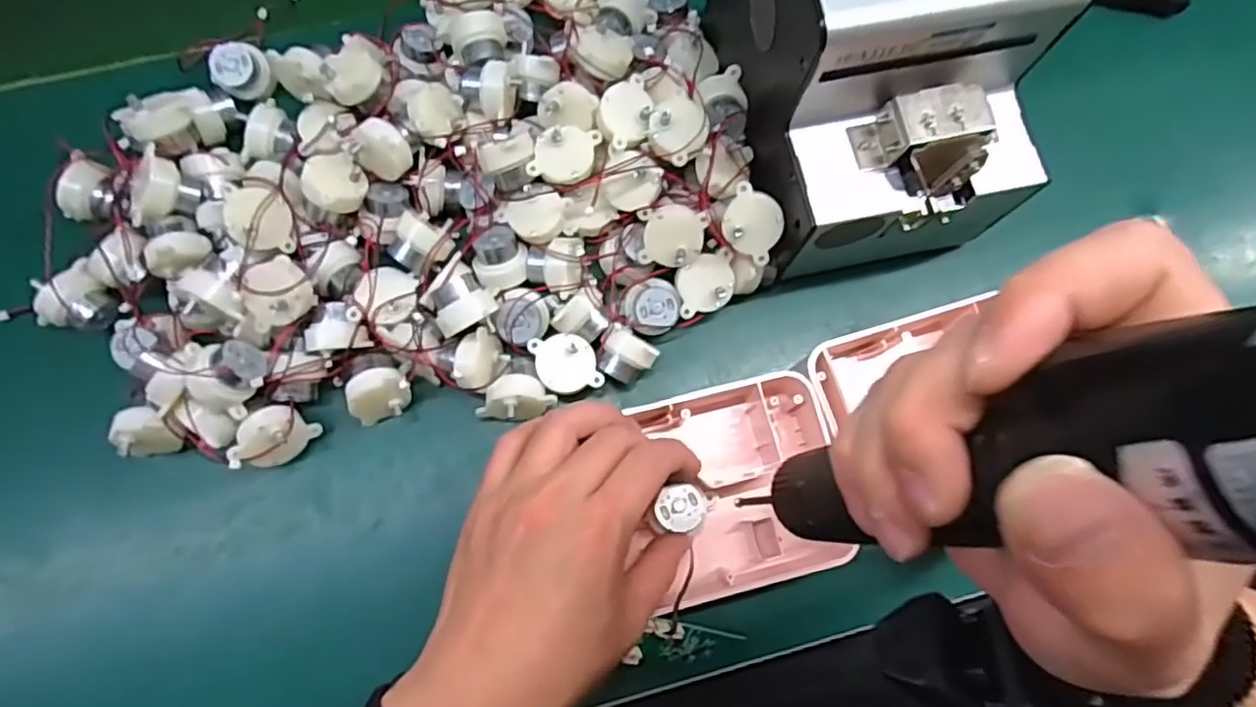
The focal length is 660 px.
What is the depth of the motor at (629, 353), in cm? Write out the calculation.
Edges: (604, 336), (649, 369)
Physical span: about 3.1 cm
Span in the image = sqrt((649 - 604)^2 + (369 - 336)^2) = 56 px
Distance = focal length * physical span / span in the image = 660 * 3.1 / 56 = 36.5 cm
